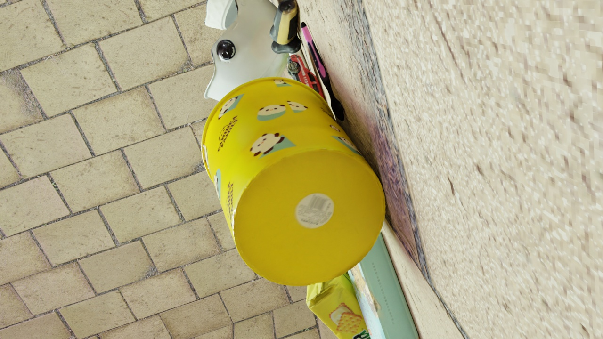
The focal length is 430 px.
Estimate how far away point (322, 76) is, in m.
0.625
